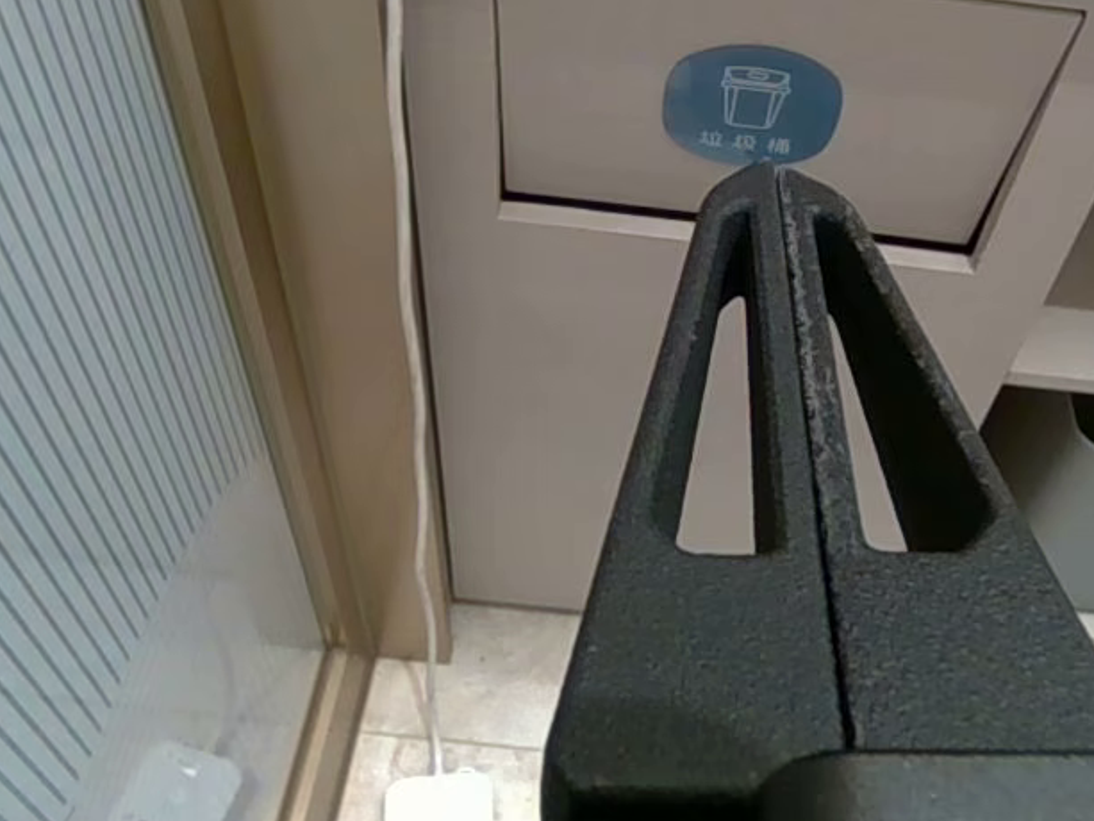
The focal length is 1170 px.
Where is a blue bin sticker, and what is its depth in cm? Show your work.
Location: (750, 109)
Opposite edges: (663, 104), (841, 104)
Apparent size = 841 - 663 = 178 px
Actual size ≈ 10.4 cm
Depth = focal length * actual size / apparent size = 1170 * 10.4 / 178 = 68.4 cm
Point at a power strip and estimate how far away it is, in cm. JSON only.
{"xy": [179, 796], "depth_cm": 69.8}
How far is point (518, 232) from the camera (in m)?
0.766
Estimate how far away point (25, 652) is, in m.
0.482
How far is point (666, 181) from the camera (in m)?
0.746
